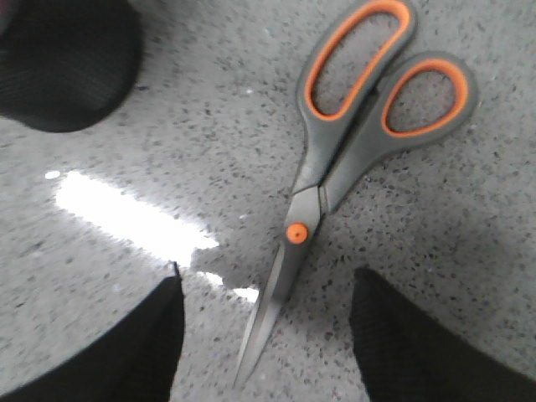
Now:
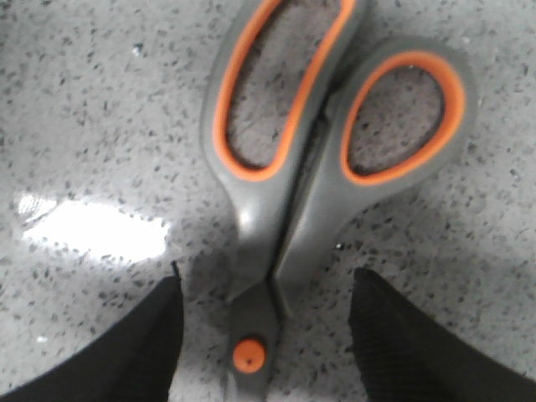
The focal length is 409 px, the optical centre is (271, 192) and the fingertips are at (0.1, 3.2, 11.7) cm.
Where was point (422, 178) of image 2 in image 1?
[431, 139]
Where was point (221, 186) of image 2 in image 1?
[301, 120]
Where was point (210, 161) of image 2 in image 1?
[298, 102]
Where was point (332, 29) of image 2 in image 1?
[390, 40]
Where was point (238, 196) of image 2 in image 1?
[311, 128]
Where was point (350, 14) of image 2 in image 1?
[403, 31]
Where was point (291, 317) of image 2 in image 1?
[328, 219]
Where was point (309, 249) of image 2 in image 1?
[350, 170]
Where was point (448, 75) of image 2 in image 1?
[459, 79]
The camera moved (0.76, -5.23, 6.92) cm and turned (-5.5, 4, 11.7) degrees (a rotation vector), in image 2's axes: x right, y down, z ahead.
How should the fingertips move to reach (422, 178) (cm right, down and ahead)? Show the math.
Same point in image 1: (431, 139)
Lens distortion: small
With the camera's turn undone = (431, 139) rotated by (5.5, -4, -11.7) degrees = (384, 72)
Disparity in y = 72 - 178 = -106 px
Pixels from centre = 72 - 192 = -120 px
Depth = (focal length * move down - pixels from centre * move ahead) / disparity = (409 * (-5.23) - (-120) * 6.92) / (-106) = (-2139.07 - (-830.4)) / (-106) = -1308.67 / (-106) = 12.3 cm
Right of the camera = (x - centre x) * depth / focal length = (422 - 271) * 12.3 / 409 = 4.5 cm
Down from the camera = (y - centre y) * depth / focal length = (178 - 192) * 12.3 / 409 = -0.4 cm
From the fingertips = (right, down, depth) - fingertips = (4.5, -0.4, 12.3) - (0.1, 3.2, 11.7) = (4.4, -3.6, 0.6) cm
Would the fingertips close on that exact spot? no
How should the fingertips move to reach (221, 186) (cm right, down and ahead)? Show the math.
Same point in image 1: (301, 120)
Lens distortion: small
With the camera's turn undone = (301, 120) rotated by (5.5, -4, -11.7) degrees = (253, 77)
Disparity in y = 77 - 186 = -109 px
Pixels from centre = 77 - 192 = -115 px
Depth = (focal length * move down - pixels from centre * move ahead) / disparity = (409 * (-5.23) - (-115) * 6.92) / (-109) = (-2139.07 - (-795.8)) / (-109) = -1343.27 / (-109) = 12.3 cm
Right of the camera = (x - centre x) * depth / focal length = (221 - 271) * 12.3 / 409 = -1.5 cm
Down from the camera = (y - centre y) * depth / focal length = (186 - 192) * 12.3 / 409 = -0.2 cm
From the fingertips = (right, down, depth) - fingertips = (-1.5, -0.2, 12.3) - (0.1, 3.2, 11.7) = (-1.6, -3.4, 0.6) cm
Would the fingertips close on that exact spot? no
